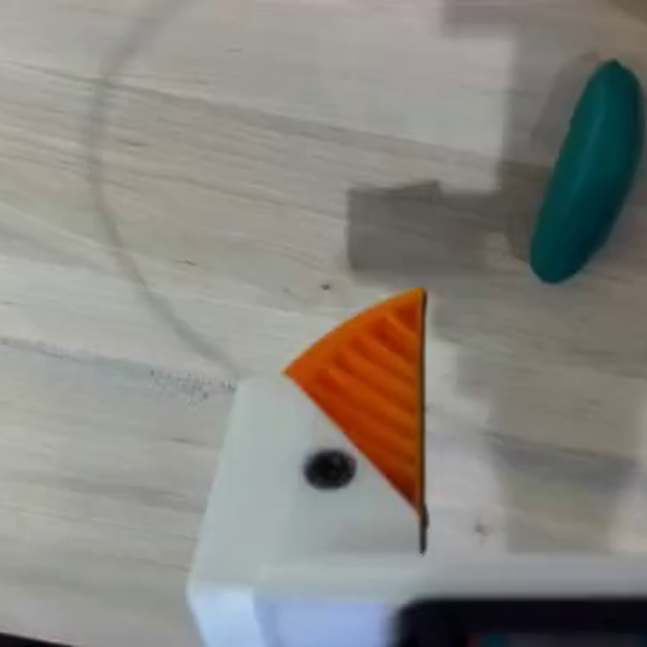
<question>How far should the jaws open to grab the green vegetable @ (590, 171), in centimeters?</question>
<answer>To fit around the green vegetable @ (590, 171), the fingers should spread 3.3 cm.</answer>
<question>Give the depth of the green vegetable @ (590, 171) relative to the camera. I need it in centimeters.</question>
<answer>From the lens, the green vegetable @ (590, 171) is about 26.8 cm away.</answer>
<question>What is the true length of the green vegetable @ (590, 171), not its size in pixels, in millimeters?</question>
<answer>The length of the green vegetable @ (590, 171) is about 91 mm.</answer>
